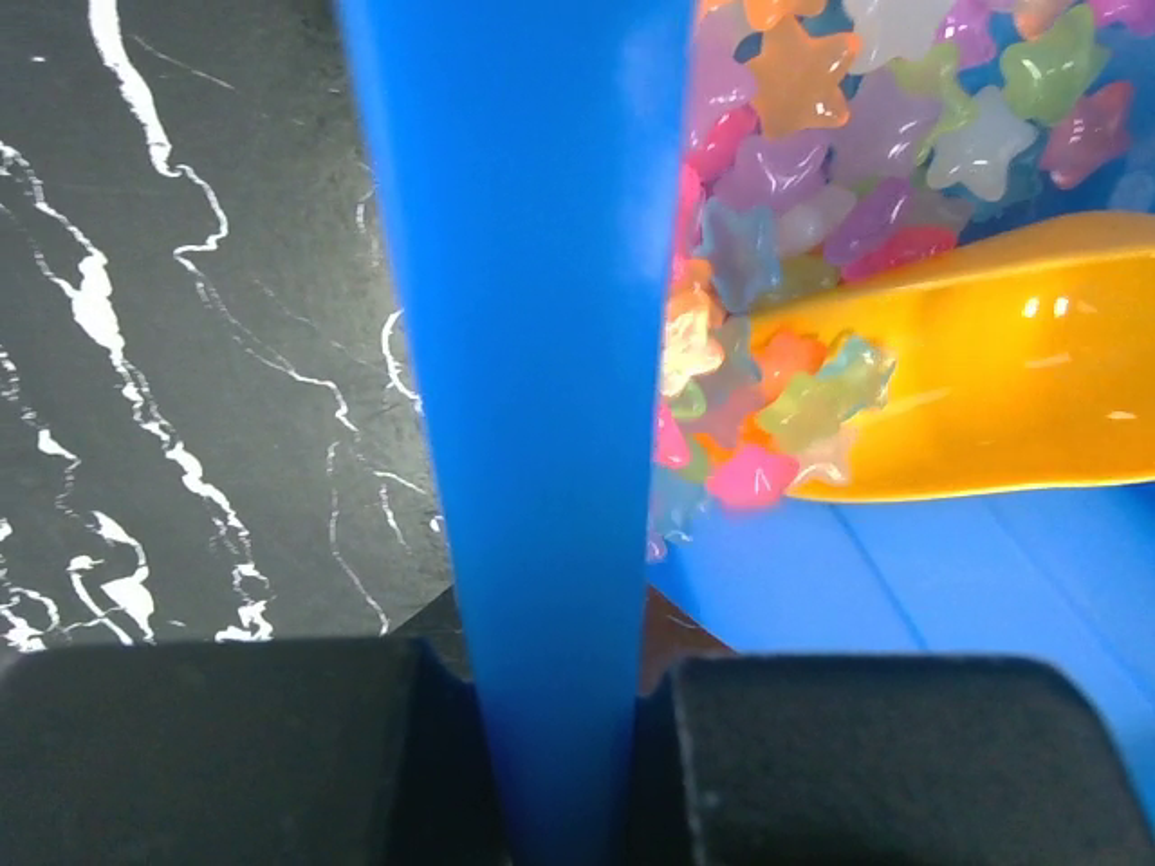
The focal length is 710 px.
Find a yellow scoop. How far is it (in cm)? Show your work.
Position in the image: (1020, 334)
Opposite edges: (950, 254), (969, 494)
Size in the image = √((969 − 950)² + (494 − 254)²) = 241 px
Physical size ≈ 5.3 cm
Depth = focal length × physical size ÷ size in the image = 710 × 5.3 ÷ 241 = 15.6 cm
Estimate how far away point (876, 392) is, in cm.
16.1
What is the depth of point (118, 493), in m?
0.229
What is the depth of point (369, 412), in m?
0.219
